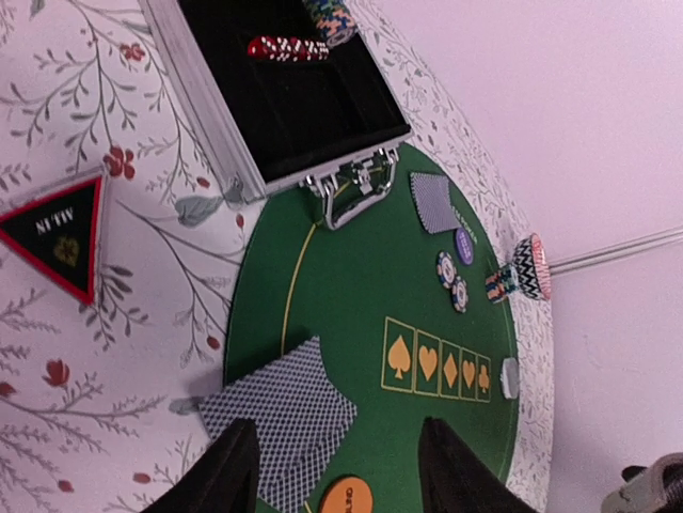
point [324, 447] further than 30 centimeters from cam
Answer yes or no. no
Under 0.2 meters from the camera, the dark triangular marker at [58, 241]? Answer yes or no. yes
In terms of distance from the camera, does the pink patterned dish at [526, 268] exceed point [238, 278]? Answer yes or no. yes
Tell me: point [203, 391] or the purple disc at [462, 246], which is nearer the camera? point [203, 391]
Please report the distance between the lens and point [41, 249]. 118 millimeters
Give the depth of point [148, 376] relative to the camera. 144 millimeters
